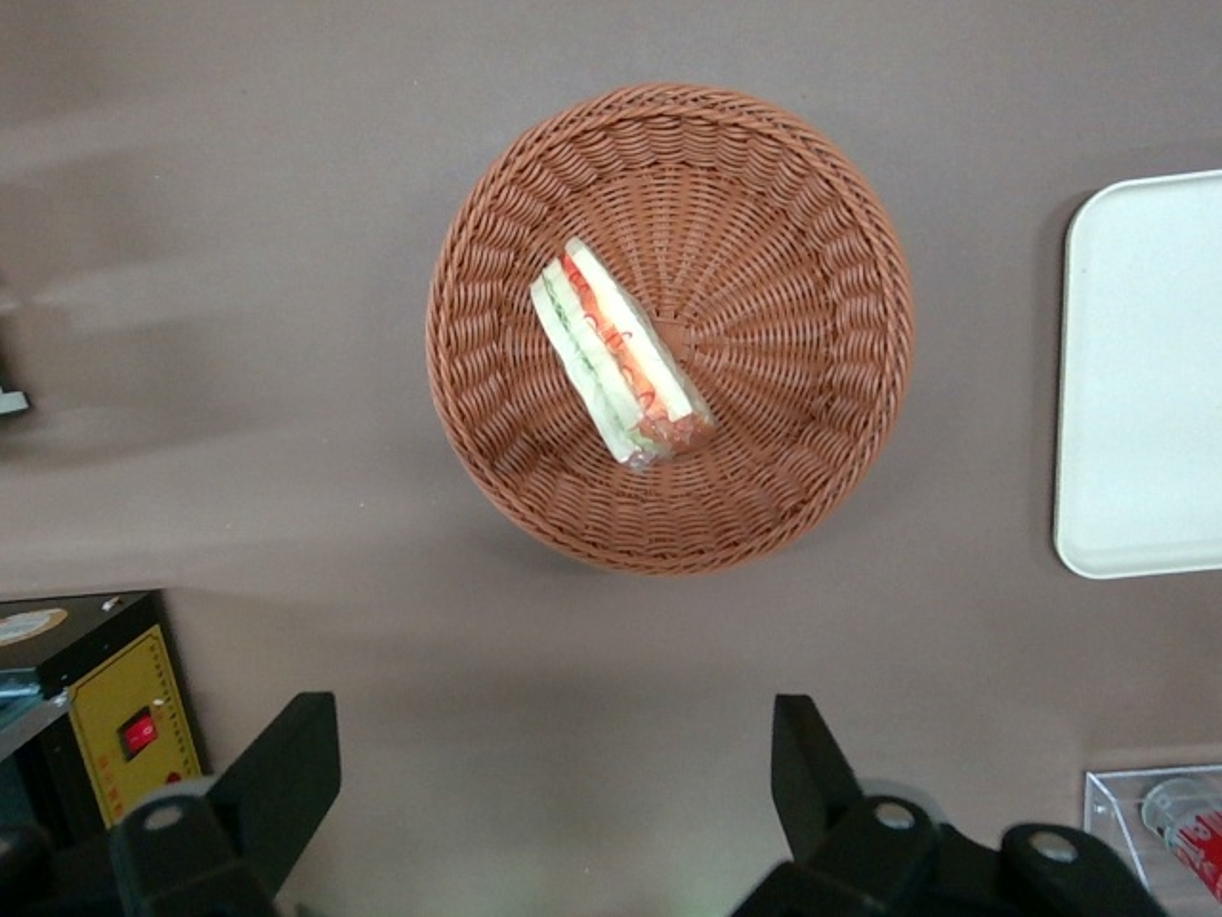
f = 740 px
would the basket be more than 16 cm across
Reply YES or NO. YES
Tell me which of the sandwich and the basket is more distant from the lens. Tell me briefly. The basket is deeper.
